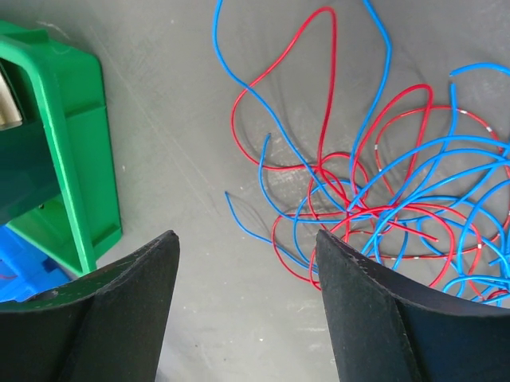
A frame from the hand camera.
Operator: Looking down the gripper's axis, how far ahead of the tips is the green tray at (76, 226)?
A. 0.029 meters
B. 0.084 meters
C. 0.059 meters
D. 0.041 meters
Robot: B. 0.084 meters
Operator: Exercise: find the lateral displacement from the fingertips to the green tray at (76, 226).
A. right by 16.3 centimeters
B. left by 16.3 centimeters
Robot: B. left by 16.3 centimeters
